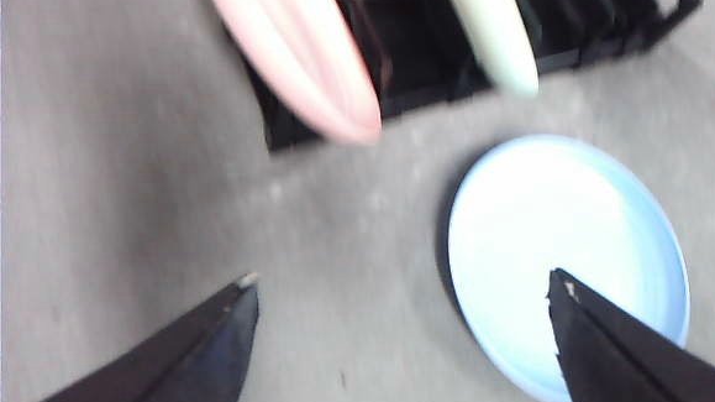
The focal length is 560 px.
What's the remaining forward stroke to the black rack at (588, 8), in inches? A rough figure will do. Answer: Approximately 16 inches.
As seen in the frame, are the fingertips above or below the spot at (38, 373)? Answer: The fingertips appear above the spot at (38, 373) in the frame.
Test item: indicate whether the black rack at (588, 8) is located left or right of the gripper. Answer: Right.
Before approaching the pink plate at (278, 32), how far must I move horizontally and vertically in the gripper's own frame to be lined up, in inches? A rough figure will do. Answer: Left: 3 inches, up: 1 inch.
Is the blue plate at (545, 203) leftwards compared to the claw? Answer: No.
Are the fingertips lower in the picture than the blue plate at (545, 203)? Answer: Yes.
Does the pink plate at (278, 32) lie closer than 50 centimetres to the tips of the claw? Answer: Yes.
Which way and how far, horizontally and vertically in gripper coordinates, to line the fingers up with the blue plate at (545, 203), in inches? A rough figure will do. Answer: Right: 5 inches, down: 5 inches.
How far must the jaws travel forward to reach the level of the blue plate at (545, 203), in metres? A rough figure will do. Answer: Approximately 0.32 metres.
